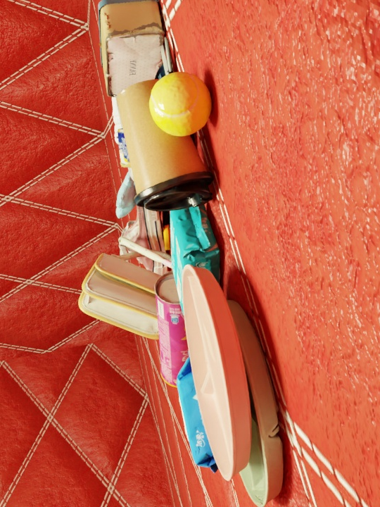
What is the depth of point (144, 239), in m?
1.21
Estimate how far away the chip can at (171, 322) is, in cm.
102.3
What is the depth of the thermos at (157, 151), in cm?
73.2
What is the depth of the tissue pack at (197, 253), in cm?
80.3
